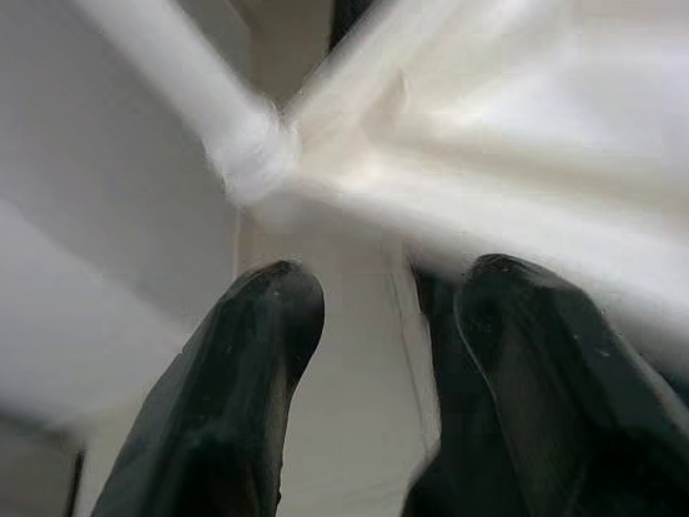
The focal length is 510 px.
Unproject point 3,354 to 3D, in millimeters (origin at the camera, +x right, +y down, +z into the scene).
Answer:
(-552, 154, 819)

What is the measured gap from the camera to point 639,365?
63 mm

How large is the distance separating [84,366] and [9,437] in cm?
20.5

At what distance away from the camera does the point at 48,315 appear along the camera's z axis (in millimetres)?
806

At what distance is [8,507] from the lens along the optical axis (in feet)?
2.833

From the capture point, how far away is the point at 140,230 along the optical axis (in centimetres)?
86.3

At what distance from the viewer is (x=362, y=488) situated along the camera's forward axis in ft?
2.519

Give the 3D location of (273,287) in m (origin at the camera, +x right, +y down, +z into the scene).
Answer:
(-0.011, 0.005, 0.080)

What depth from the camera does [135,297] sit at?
0.830 metres

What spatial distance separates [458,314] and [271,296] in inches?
1.57

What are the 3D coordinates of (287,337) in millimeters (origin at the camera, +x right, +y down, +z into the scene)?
(-9, 12, 78)

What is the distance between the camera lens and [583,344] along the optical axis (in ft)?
0.214

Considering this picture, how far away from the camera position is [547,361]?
0.067m

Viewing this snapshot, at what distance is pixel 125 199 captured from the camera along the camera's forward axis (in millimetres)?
856
